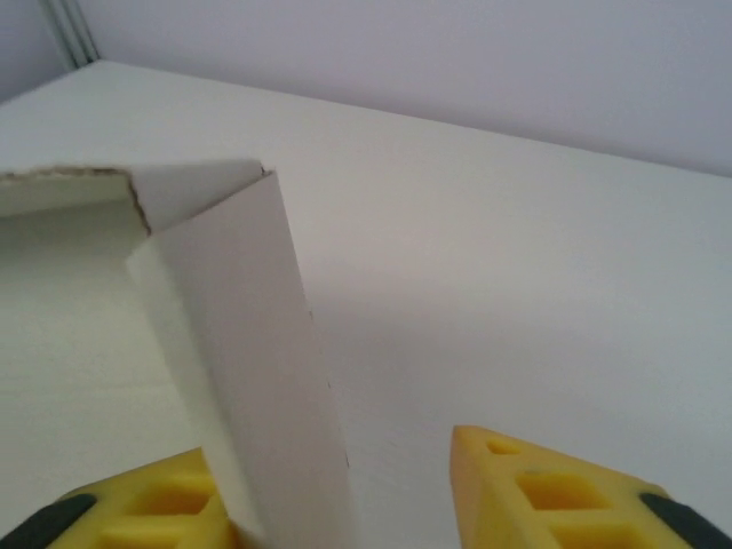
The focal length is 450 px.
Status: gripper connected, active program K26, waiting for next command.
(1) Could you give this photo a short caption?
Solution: Gripper at a cardboard edge
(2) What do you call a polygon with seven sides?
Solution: A heptagon
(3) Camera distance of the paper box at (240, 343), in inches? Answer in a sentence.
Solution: From where the picture was taken, the paper box at (240, 343) is about 2.6 inches away.
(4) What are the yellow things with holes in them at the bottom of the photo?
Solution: They are the fingers of a gripper.
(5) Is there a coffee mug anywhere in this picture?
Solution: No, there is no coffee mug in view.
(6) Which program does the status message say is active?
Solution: The active program is K26.
